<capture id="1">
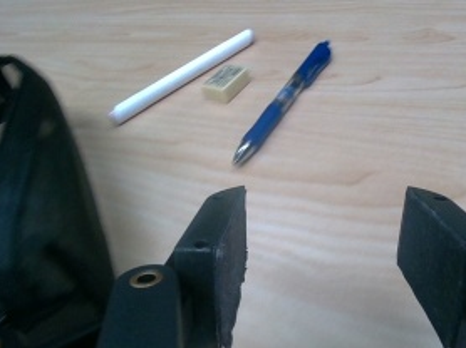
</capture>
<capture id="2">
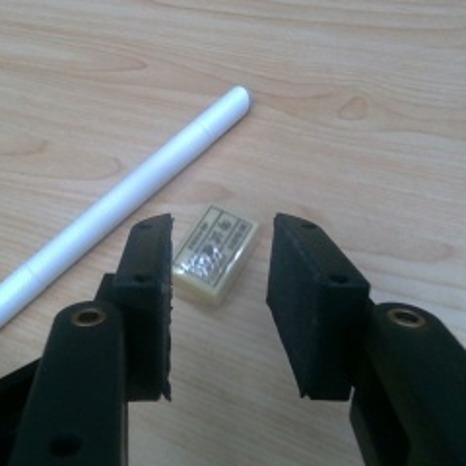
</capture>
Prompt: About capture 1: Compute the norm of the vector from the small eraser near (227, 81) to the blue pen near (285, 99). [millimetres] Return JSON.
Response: {"value_mm": 52}

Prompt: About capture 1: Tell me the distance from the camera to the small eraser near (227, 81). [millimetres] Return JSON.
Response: {"value_mm": 272}

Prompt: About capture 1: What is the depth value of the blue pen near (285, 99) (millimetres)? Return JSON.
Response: {"value_mm": 252}

